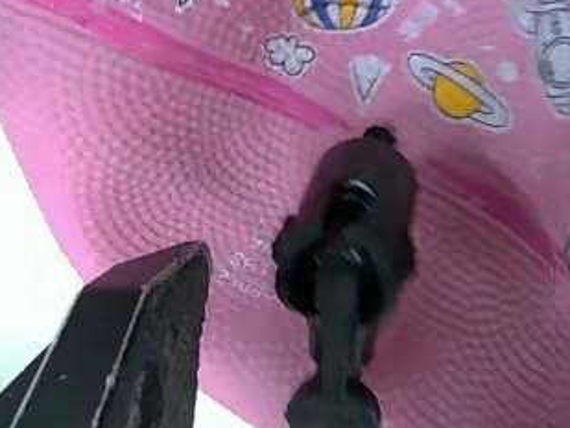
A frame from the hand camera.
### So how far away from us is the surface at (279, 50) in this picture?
0.129m

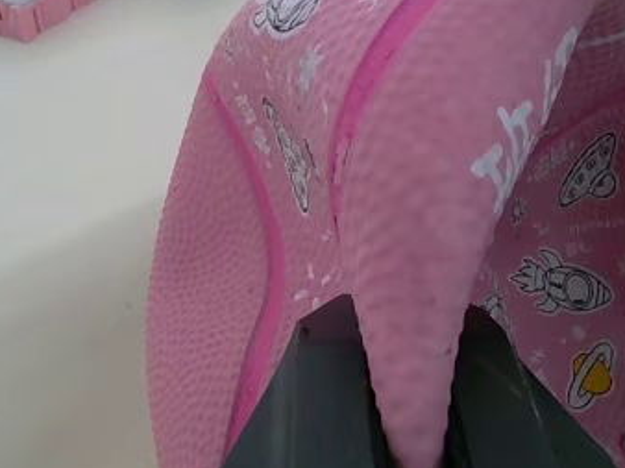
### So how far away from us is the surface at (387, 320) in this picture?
0.065m

